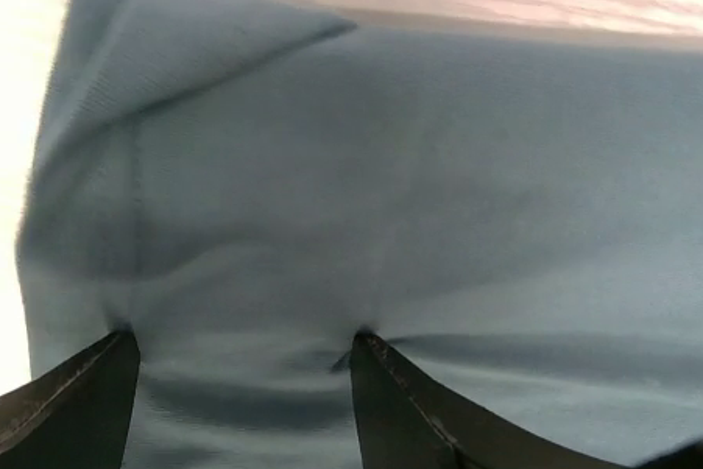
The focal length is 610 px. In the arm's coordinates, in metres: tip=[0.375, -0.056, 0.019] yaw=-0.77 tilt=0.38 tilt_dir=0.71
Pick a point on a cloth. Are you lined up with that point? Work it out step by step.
Cloth: at (267, 178)
Where the gripper would land: (241, 347)
Error right in the picture: about 0.006 m
Error up in the picture: about 0.044 m
Picture right, in the arm's axes = (cos(yaw), sin(yaw)) = (cos(-0.77), sin(-0.77)) = (0.718, -0.696)
Picture up, in the arm's axes = (-sin(yaw), cos(yaw)) = (0.696, 0.718)
Move = error right * picture right + error up * picture up = 0.006 * (0.718, -0.696) + 0.044 * (0.696, 0.718) = (0.035, 0.027) m
New position = tip + move = (0.375, -0.056) + (0.035, 0.027) = (0.410, -0.029) m
Length of the move = sqrt(0.035^2 + 0.027^2) = 0.044 m
Lined up (within 0.02 m)? 0.044 >= 0.02, so no
